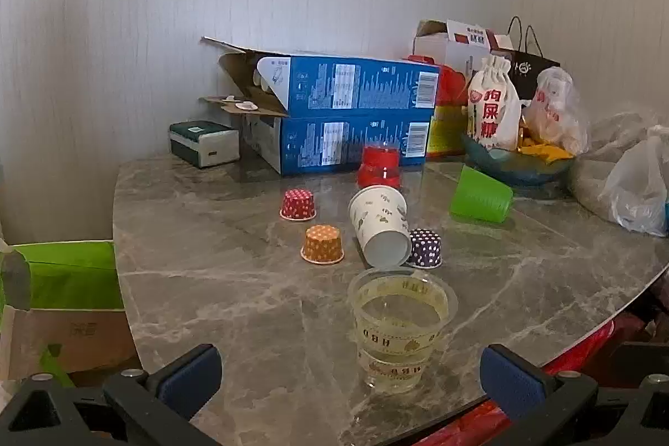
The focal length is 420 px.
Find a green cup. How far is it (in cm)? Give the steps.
Pixel: (481, 196)
Edges: (476, 218), (489, 176)
Span in the image = sqrt((489 - 476)**2 + (218 - 176)**2) = 44 px
Actual span ~ 6.4 cm
Depth = focal length * actual span / span in the image = 420 * 6.4 / 44 = 61.1 cm
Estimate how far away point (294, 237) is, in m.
0.500
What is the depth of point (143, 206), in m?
0.551
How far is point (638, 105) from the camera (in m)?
0.712
